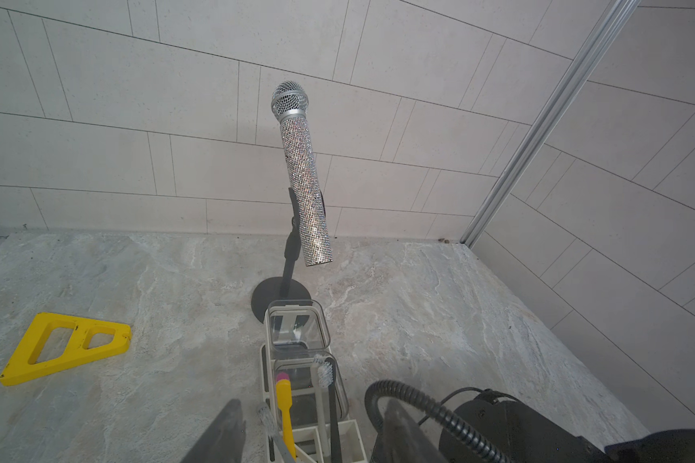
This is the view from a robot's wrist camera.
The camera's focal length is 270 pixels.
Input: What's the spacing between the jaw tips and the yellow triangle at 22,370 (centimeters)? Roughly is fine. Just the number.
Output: 43
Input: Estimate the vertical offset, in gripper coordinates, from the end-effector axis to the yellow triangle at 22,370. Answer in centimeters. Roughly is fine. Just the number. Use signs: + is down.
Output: 18
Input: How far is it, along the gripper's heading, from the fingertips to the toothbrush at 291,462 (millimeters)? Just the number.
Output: 69
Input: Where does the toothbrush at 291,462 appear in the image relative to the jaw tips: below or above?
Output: below
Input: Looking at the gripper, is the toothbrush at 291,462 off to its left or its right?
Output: left
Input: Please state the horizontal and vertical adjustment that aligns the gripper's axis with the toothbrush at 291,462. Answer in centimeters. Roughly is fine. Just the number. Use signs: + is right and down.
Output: (-2, 17)
